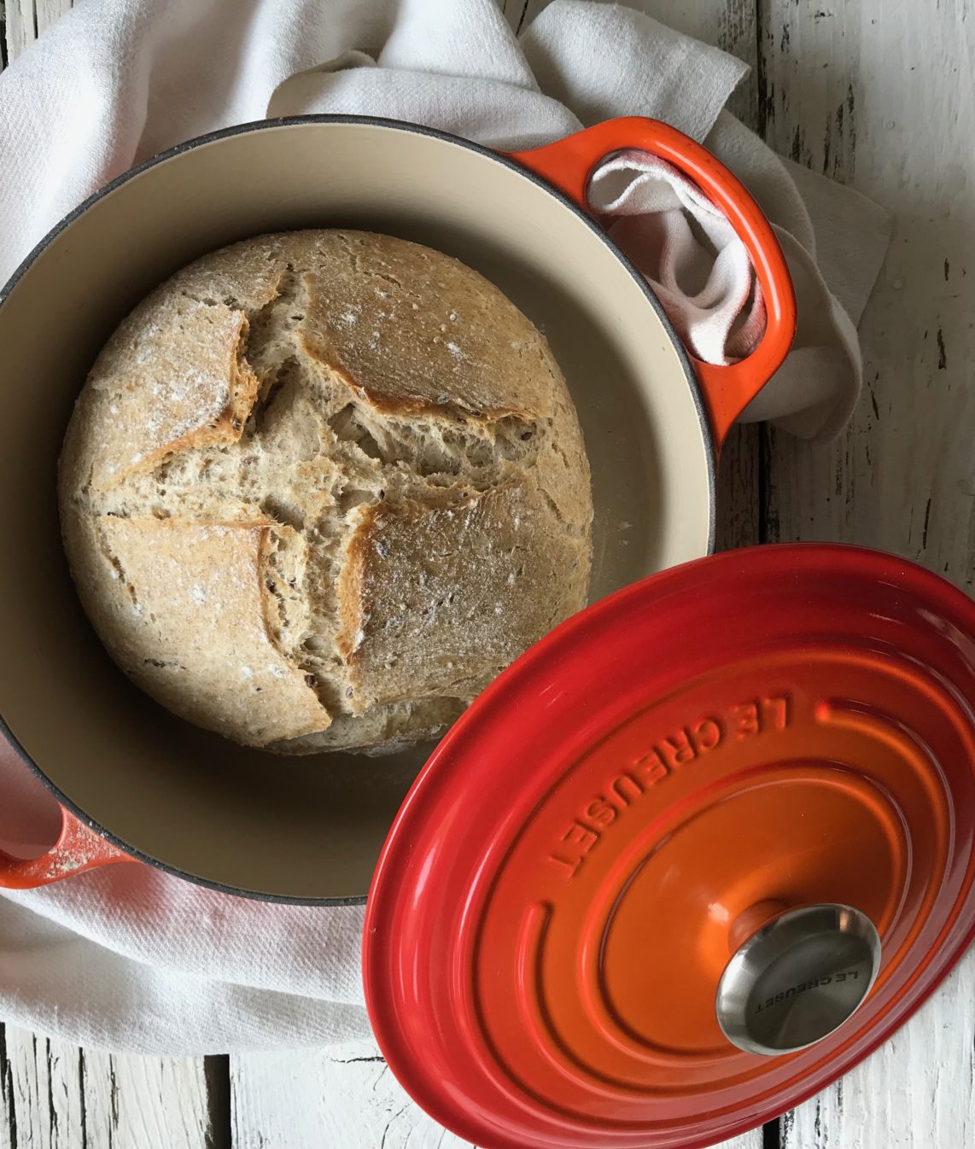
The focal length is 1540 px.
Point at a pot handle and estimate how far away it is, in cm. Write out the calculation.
Position in the image: (737, 210)
Opposite edges: (606, 121), (779, 367)
Size in pixels = √((779 - 606)² + (367 - 121)²) = 301 px
Physical size ≈ 9.7 cm
Depth = focal length · physical size / size in pixels = 1540 · 9.7 / 301 = 49.6 cm
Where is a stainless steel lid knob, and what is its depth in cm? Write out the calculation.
Position in the image: (796, 978)
Opposite edges: (725, 1035), (872, 922)
Size in pixels = √((872 - 725)² + (1035 - 922)²) = 185 px
Physical size ≈ 5.6 cm
Depth = focal length · physical size / size in pixels = 1540 · 5.6 / 185 = 46.6 cm
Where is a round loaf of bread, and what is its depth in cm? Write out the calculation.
Position in the image: (327, 492)
Opposite edges: (73, 570), (575, 414)
Size in pixels = √((575 - 73)² + (570 - 414)²) = 526 px
Physical size ≈ 17.5 cm
Depth = focal length · physical size / size in pixels = 1540 · 17.5 / 526 = 51.2 cm
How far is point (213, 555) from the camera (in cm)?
49.9
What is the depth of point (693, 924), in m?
0.470
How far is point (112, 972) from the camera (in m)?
0.594
